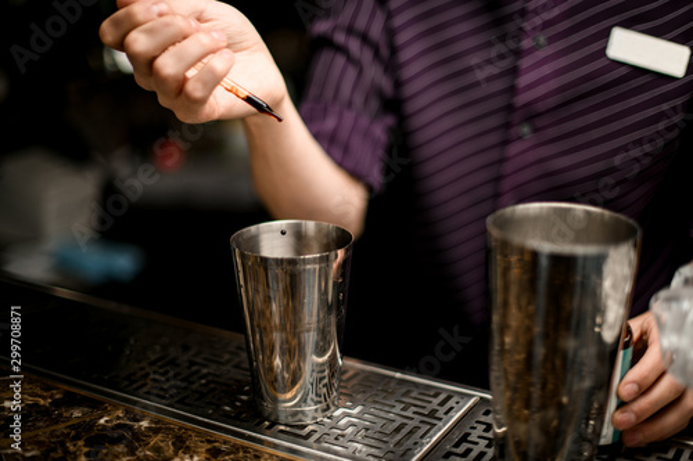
<question>Report the point-to-point distance between the stainless steel shaker at [294, 314] and the spot at [39, 371].</question>
<answer>228 mm</answer>
<question>is the camera less than 1600 mm away from the stainless steel shaker at [294, 314]
Reply YES or NO.</question>
<answer>YES</answer>
<question>Which is further into the scene, the spot at [39, 371] or the spot at [689, 197]?</question>
<answer>the spot at [689, 197]</answer>
<question>The spot at [144, 350] or the spot at [688, 176]: which one is farther away from the camera?</question>
<answer>the spot at [688, 176]</answer>
<question>distance the spot at [144, 350] and the spot at [688, 176]</question>
<answer>558 mm</answer>
